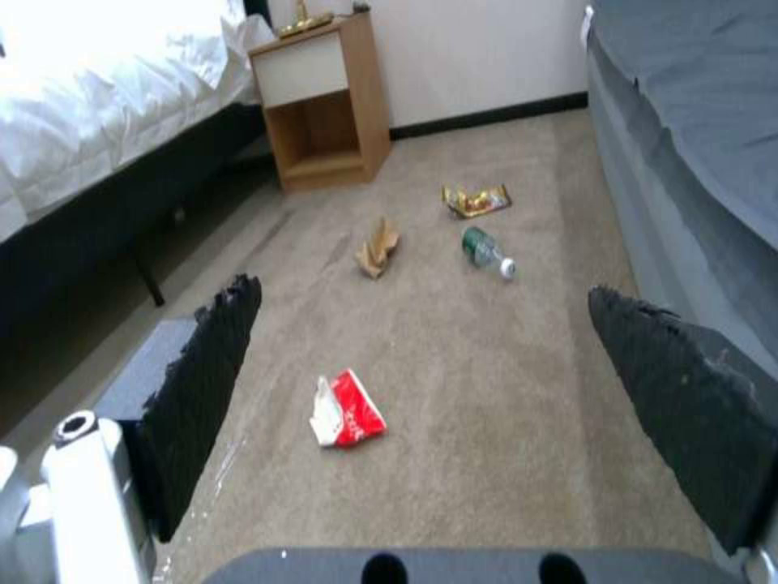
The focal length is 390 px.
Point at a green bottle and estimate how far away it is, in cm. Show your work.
Position in the image: (485, 248)
Opposite edges: (465, 231), (509, 280)
Size in the image = sqrt((509 - 465)^2 + (280 - 231)^2) = 66 px
Physical size: about 14.8 cm
Depth = focal length * physical size / size in the image = 390 * 14.8 / 66 = 87.5 cm
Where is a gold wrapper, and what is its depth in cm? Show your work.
Position in the image: (476, 199)
Opposite edges: (444, 202), (511, 200)
Size in the image = sqrt((511 - 444)^2 + (202 - 200)^2) = 67 px
Physical size: about 19.7 cm
Depth = focal length * physical size / size in the image = 390 * 19.7 / 67 = 114.7 cm
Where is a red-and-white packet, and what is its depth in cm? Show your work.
Position in the image: (347, 410)
Opposite edges: (309, 422), (371, 398)
Size in the image = sqrt((371 - 309)^2 + (422 - 398)^2) = 66 px
Physical size: about 11.9 cm
Depth = focal length * physical size / size in the image = 390 * 11.9 / 66 = 70.3 cm
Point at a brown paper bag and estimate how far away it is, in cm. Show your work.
Position in the image: (378, 246)
Opposite edges: (363, 272), (393, 228)
Size in the image = sqrt((393 - 363)^2 + (272 - 228)^2) = 53 px
Physical size: about 15.2 cm
Depth = focal length * physical size / size in the image = 390 * 15.2 / 53 = 111.8 cm
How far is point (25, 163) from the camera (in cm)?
82.9
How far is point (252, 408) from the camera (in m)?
0.80
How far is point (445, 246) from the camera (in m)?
1.07
